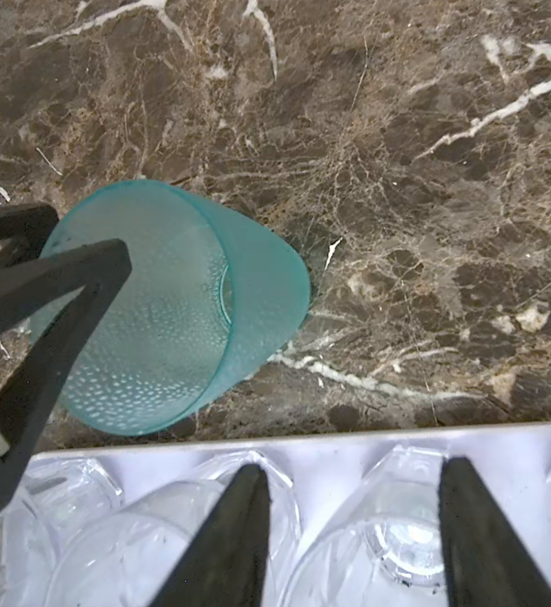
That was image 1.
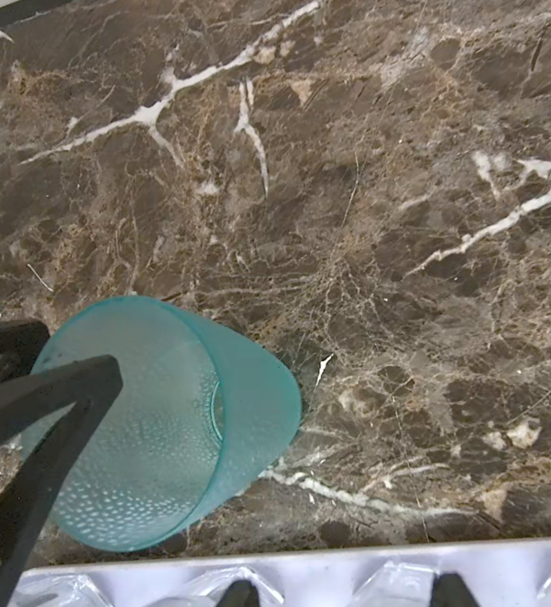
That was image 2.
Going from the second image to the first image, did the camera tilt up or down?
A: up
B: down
B
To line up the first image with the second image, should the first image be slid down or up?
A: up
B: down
B
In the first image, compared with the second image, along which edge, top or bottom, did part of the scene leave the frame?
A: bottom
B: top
B
